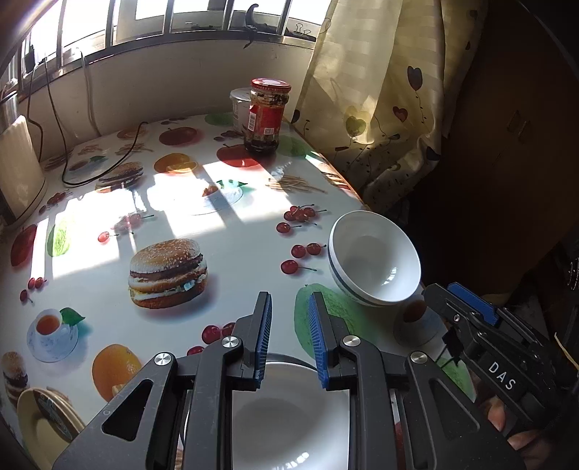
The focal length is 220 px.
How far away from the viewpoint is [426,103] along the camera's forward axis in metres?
0.363

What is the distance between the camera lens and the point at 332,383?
2.56 inches

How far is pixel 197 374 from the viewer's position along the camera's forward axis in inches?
2.32

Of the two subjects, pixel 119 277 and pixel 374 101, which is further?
pixel 374 101

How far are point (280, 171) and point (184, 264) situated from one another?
0.222 metres

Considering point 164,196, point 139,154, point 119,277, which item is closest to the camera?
point 119,277

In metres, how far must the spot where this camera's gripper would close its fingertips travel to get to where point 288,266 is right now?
0.121

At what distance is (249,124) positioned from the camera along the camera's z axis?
340mm

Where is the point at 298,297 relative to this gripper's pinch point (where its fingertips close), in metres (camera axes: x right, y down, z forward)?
(0.012, 0.024, 0.100)

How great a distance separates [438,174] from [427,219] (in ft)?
0.644

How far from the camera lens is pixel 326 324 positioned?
0.090 m

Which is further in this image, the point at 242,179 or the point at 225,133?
the point at 225,133

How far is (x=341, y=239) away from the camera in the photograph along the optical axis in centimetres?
22.9

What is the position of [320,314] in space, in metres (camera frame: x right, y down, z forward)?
(0.015, 0.033, 0.098)

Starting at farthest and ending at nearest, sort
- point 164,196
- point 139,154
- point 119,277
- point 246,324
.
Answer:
point 139,154
point 164,196
point 119,277
point 246,324

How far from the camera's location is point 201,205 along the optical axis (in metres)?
0.279

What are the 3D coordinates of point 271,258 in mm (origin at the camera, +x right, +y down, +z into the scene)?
(-18, 18, 254)

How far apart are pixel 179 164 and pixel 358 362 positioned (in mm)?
370

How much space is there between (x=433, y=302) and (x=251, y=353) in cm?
13.7

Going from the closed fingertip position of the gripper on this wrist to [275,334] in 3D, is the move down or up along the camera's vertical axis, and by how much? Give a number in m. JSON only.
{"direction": "down", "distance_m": 0.055}

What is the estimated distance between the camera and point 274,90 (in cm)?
28.1

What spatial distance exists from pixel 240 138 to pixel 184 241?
268mm

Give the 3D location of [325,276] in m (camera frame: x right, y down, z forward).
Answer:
(0.044, 0.040, 0.252)

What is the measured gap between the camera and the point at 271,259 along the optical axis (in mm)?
253

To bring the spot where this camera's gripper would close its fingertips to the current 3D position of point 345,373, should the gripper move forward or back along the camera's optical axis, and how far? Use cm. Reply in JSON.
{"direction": "back", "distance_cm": 6.5}

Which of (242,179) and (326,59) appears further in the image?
(326,59)

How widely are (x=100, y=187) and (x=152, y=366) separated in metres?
0.352
